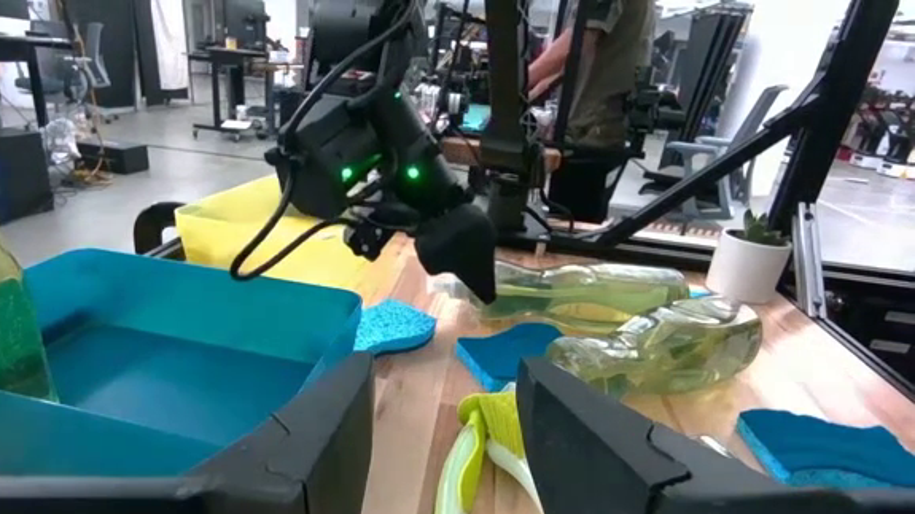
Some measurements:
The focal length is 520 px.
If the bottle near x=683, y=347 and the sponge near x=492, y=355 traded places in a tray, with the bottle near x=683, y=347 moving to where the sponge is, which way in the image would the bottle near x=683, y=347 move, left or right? left
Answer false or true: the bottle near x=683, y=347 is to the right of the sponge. true
